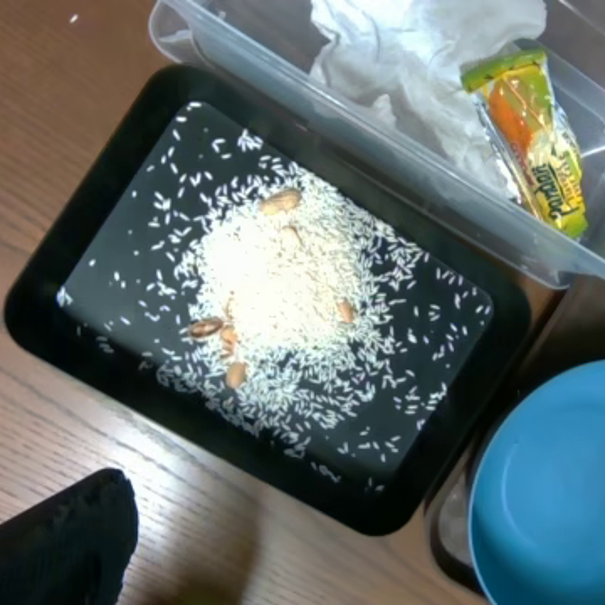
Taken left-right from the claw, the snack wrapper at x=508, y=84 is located 8cm to the right.
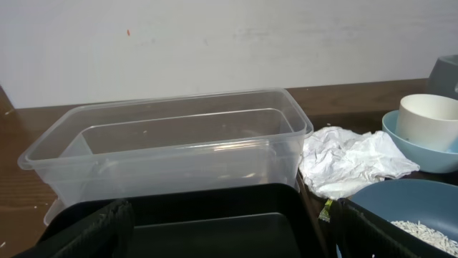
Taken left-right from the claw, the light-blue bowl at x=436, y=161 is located 27cm to the right.
